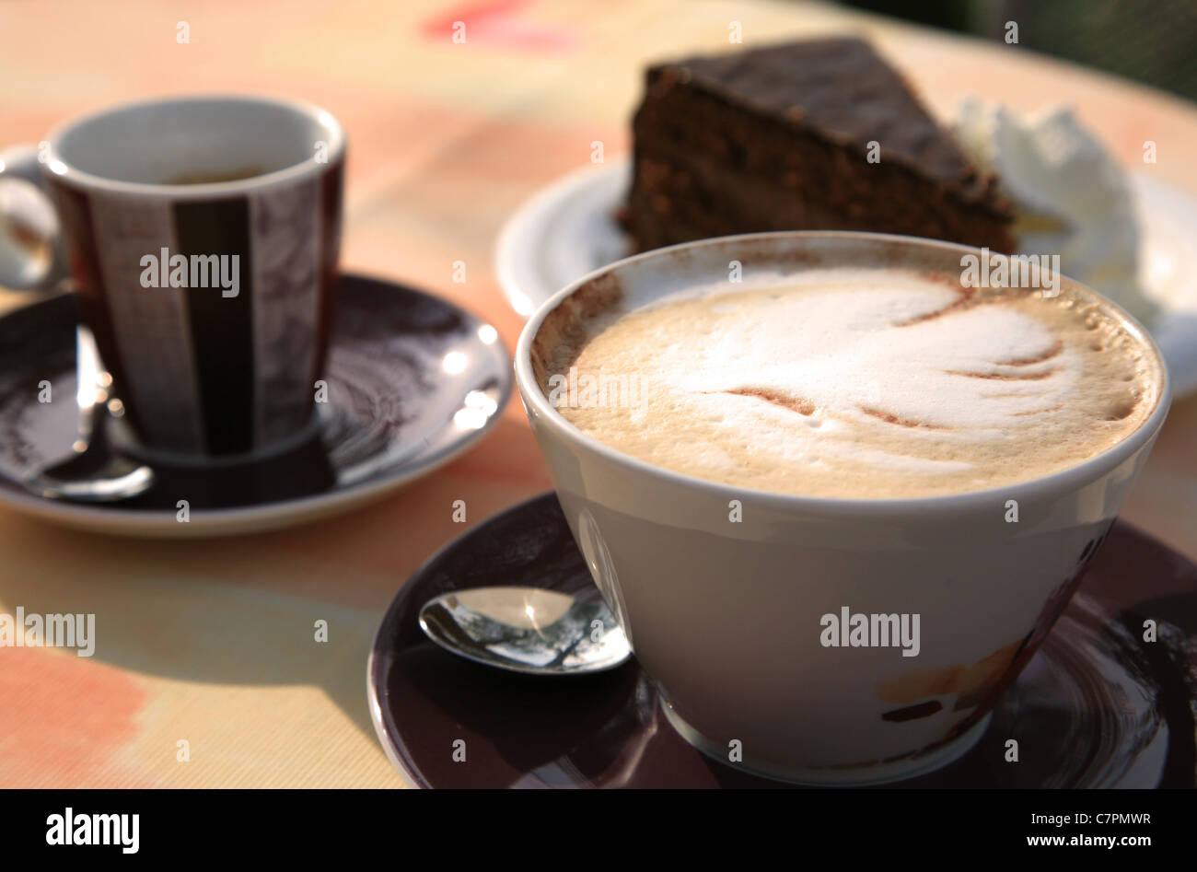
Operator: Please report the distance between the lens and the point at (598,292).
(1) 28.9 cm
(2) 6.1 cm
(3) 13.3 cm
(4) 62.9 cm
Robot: 1
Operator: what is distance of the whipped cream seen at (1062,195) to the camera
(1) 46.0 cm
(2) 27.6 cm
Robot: 1
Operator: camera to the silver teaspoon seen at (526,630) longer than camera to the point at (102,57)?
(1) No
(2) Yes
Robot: 1
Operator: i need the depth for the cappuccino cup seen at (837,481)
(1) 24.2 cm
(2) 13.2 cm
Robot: 1
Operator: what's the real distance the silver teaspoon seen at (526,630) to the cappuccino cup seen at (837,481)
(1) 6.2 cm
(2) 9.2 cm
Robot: 1
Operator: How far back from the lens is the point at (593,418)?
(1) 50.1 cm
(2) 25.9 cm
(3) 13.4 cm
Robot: 2
